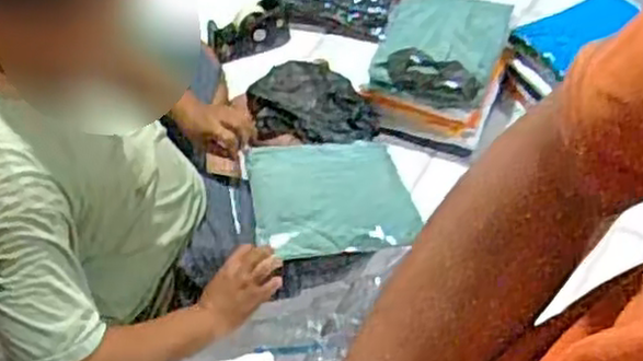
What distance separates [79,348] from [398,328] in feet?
2.562

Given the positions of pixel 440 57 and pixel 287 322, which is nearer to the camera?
pixel 287 322

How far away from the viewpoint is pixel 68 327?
1092 millimetres

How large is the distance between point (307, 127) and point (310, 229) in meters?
0.390

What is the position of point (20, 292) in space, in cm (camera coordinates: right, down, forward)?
(-39.4, 14.7, 105.4)

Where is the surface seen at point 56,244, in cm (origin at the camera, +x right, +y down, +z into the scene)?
(-35.9, 8.7, 109.2)

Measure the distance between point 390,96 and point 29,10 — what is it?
0.871 metres

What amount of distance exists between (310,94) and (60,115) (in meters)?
0.573

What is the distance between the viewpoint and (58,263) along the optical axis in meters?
1.094

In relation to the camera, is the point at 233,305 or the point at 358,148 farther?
the point at 358,148

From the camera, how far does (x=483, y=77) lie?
5.815 feet

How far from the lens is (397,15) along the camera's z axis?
1.788 metres

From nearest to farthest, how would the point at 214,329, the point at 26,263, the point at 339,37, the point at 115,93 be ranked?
the point at 26,263
the point at 214,329
the point at 115,93
the point at 339,37

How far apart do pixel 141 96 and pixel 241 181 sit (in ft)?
0.810

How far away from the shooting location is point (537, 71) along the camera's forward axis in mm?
1809

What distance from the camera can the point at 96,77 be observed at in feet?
4.388

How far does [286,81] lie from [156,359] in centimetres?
76.2

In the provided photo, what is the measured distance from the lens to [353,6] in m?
2.015

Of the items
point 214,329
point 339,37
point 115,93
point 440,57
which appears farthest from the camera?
point 339,37

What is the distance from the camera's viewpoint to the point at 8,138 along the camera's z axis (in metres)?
1.079

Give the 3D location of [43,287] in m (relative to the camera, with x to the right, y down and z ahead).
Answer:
(-0.369, 0.142, 1.069)

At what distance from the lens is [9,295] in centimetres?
104.8
